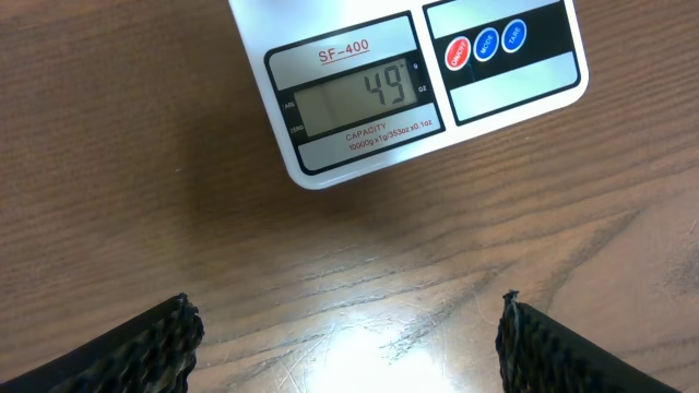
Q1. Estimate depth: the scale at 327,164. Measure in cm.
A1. 15.4 cm

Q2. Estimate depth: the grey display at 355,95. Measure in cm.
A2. 15.2 cm

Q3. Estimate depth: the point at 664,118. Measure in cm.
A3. 18.9 cm

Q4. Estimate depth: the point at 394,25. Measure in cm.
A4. 15.3 cm

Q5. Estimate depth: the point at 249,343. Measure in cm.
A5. 16.1 cm

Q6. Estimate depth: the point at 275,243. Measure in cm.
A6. 16.4 cm

